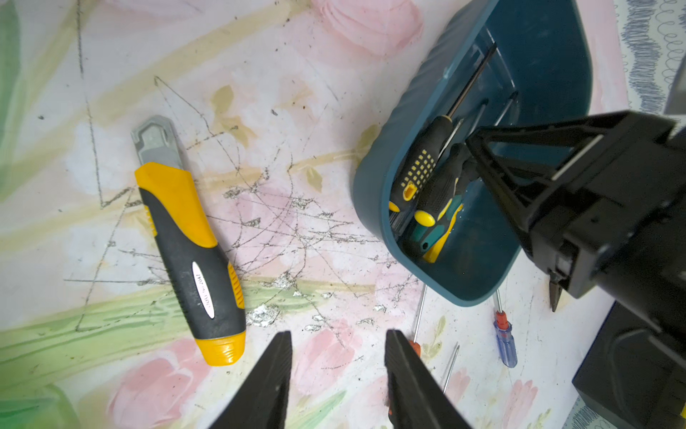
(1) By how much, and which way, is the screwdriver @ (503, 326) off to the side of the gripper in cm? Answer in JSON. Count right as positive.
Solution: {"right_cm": 23}
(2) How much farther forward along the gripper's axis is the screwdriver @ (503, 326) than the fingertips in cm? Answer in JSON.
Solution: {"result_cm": 16}
